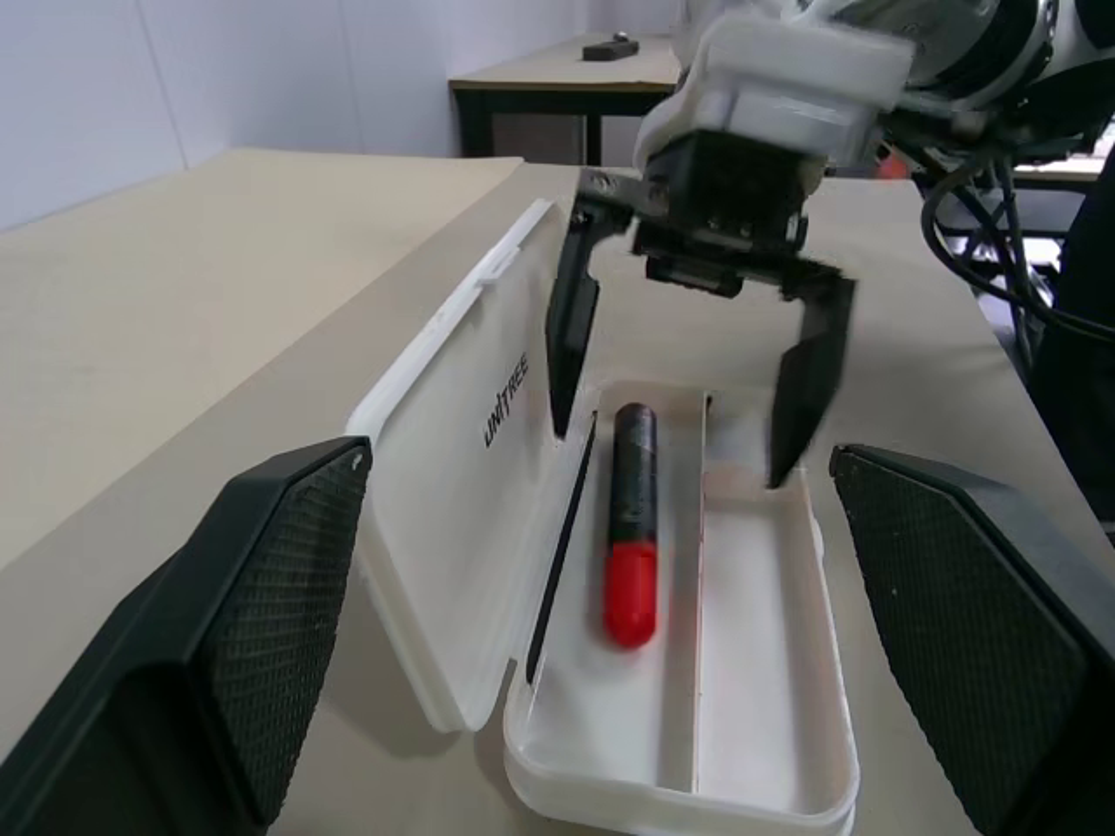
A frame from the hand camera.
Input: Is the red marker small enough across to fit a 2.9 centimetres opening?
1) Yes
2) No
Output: 1)
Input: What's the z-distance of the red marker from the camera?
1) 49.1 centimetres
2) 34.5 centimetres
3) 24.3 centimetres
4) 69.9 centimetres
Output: 3)
